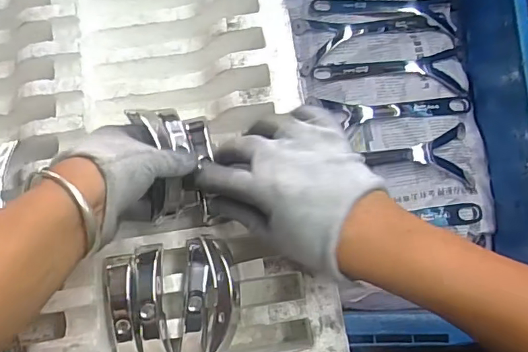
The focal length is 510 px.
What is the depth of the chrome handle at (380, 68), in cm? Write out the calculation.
Endpoints: (316, 67), (469, 82)
Real span ~ 21.3 cm
Apparent span = sqrt((469 - 316)**2 + (82 - 67)**2) = 154 px
Distance from the camera = focal length * real span / apparent span = 510 * 21.3 / 154 = 70.5 cm
